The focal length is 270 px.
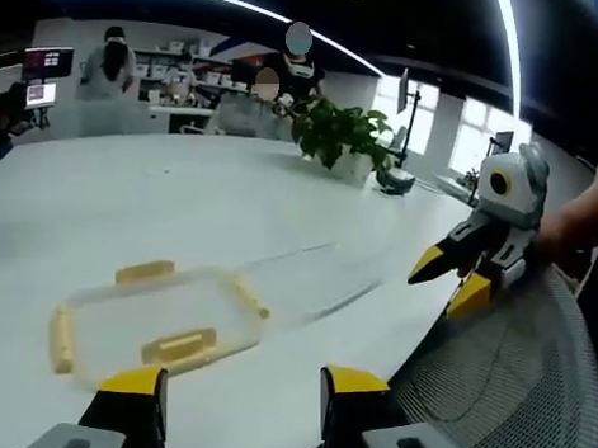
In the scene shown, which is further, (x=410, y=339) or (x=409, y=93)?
(x=409, y=93)

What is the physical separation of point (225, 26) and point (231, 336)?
6090 mm

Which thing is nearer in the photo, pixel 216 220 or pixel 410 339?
pixel 410 339

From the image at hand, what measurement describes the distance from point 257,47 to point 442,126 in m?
4.455

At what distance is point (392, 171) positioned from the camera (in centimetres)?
108.6

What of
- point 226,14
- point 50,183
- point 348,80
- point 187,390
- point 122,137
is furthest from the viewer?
point 348,80

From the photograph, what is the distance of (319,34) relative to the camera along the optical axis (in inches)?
172.74

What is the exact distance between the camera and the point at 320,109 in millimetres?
835

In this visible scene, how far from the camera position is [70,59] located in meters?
1.743

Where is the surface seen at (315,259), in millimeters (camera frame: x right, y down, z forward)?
(24, 50, 384)

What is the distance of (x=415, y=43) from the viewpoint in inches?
146.86

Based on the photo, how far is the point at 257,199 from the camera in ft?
1.774

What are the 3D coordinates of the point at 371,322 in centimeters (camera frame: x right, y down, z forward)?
(8.7, 11.2, 28.9)

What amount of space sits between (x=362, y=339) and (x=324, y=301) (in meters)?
0.065

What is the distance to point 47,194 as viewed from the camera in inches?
13.19

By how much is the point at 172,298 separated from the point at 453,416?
0.941 ft

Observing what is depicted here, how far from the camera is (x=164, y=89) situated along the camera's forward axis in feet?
14.288
